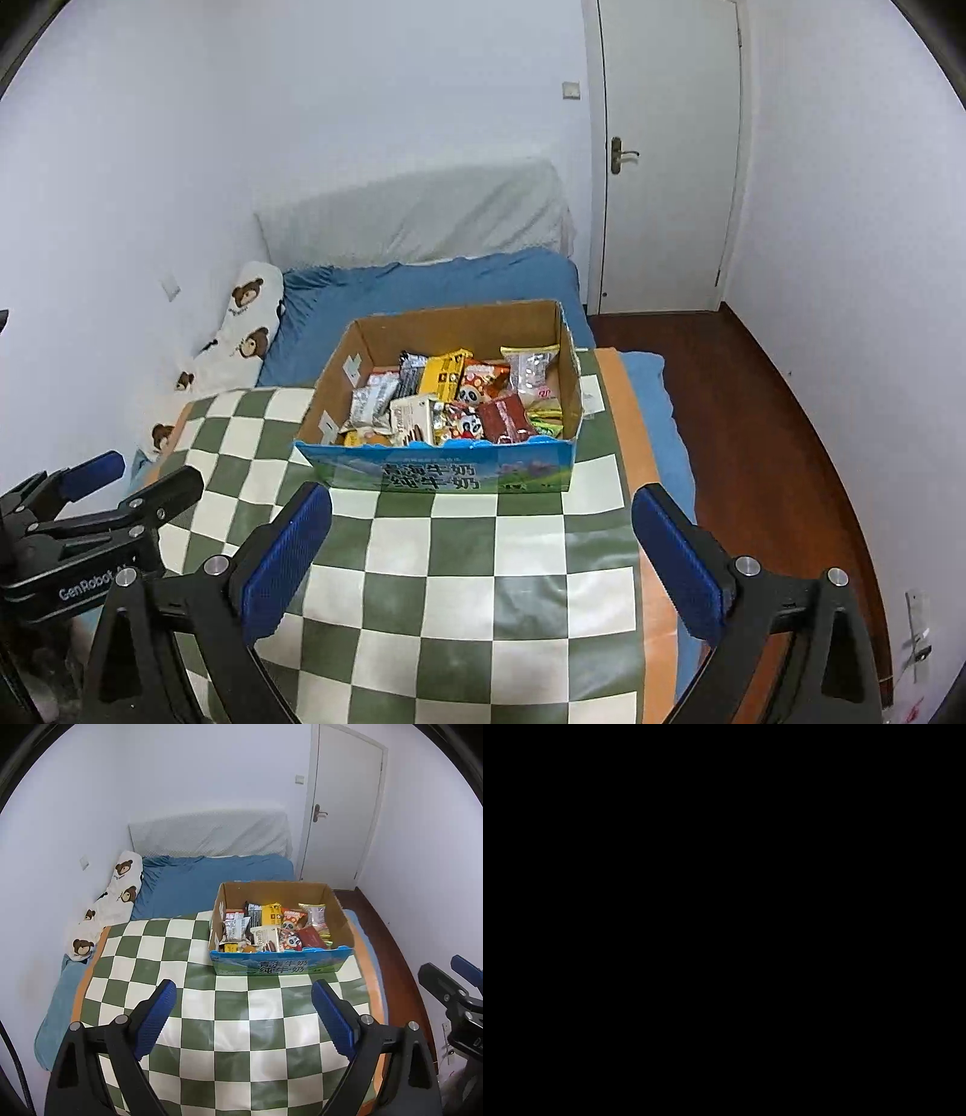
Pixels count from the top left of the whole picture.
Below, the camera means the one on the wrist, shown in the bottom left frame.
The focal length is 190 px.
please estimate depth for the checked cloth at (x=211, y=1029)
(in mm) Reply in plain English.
Looking through the camera, the checked cloth at (x=211, y=1029) is about 343 millimetres away.
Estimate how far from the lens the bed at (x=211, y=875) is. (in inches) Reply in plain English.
The range from the camera to the bed at (x=211, y=875) is 57.1 inches.
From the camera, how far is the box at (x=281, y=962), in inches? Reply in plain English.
The box at (x=281, y=962) is at a depth of 15.3 inches.
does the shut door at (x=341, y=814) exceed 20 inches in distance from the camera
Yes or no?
yes
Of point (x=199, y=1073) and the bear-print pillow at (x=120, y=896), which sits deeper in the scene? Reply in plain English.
In this photo, of point (x=199, y=1073) and the bear-print pillow at (x=120, y=896), the more distant one is the bear-print pillow at (x=120, y=896).
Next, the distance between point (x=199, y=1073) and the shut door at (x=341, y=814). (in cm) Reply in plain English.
The real-world distance between point (x=199, y=1073) and the shut door at (x=341, y=814) is approximately 196.5 centimetres.
